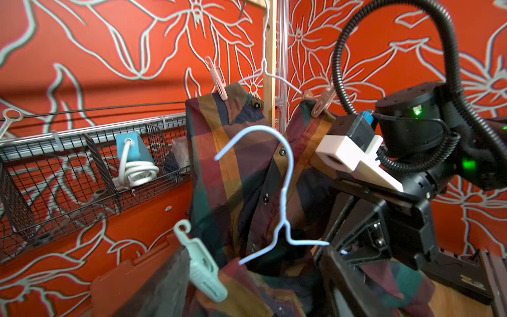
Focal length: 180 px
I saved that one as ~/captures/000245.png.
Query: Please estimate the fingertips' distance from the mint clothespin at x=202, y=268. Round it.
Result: 7 centimeters
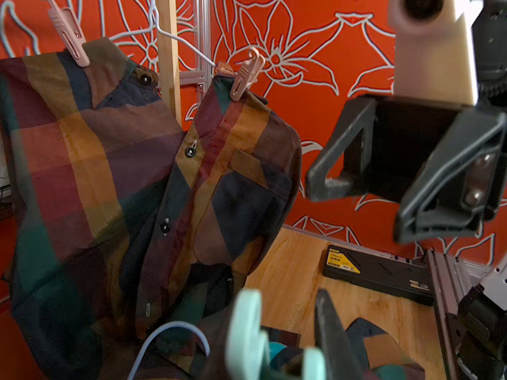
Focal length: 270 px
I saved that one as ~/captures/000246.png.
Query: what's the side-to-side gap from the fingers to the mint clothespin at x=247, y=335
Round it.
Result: Left: 1 centimeter
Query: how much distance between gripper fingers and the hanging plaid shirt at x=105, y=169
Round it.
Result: 29 centimeters
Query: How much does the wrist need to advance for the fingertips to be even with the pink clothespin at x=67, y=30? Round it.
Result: 25 centimeters
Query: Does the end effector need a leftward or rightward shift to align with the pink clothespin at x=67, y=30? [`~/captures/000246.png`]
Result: Left
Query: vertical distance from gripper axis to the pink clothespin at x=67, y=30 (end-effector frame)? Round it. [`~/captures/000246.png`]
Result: Up: 7 centimeters
